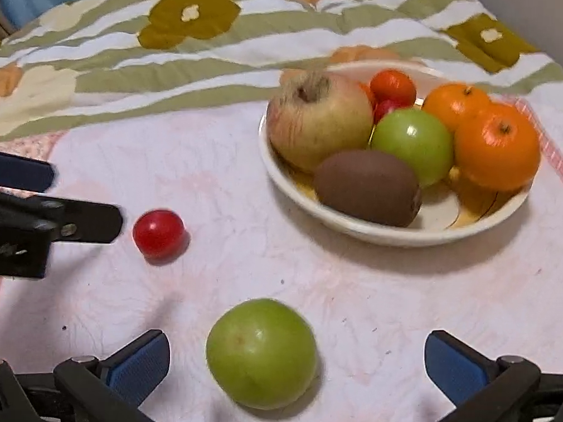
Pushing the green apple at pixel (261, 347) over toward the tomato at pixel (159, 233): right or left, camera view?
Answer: left
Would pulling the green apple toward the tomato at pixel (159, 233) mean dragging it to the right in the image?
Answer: no
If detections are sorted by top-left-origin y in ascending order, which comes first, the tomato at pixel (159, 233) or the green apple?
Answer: the tomato
